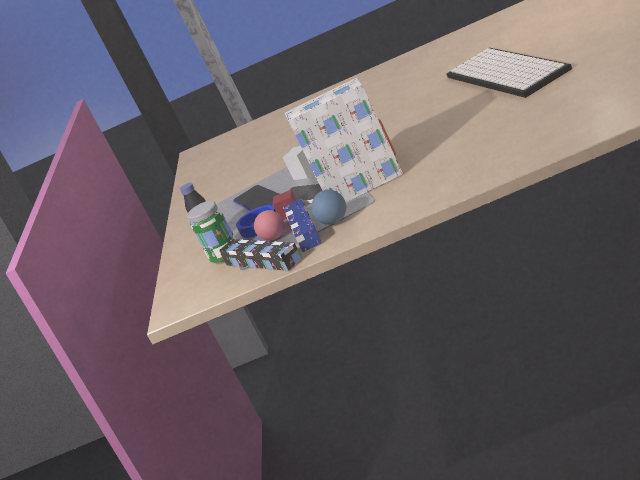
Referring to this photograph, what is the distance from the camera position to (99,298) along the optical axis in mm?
3072

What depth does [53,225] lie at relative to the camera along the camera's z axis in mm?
2975

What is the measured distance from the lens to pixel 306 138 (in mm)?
2807

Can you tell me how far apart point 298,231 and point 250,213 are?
0.885 ft

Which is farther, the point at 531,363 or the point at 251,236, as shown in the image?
the point at 531,363

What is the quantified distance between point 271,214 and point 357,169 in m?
0.202

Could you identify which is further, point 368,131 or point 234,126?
point 234,126

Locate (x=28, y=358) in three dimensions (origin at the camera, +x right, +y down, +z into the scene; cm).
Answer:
(-90.9, 36.9, 426.6)

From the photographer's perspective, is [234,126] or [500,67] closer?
[500,67]

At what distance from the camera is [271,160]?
3305 millimetres

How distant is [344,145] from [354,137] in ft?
0.087

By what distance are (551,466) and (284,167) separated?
95.4 cm

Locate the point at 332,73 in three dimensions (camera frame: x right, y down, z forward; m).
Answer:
(0.061, -0.816, 6.709)

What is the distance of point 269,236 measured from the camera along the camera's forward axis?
9.298 feet

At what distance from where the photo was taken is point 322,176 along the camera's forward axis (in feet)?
9.322

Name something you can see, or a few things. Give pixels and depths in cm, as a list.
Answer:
- block [298, 163]: 307.7 cm
- ball [328, 207]: 275.5 cm

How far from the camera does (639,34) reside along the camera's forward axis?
298.3 cm

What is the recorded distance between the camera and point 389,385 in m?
3.908
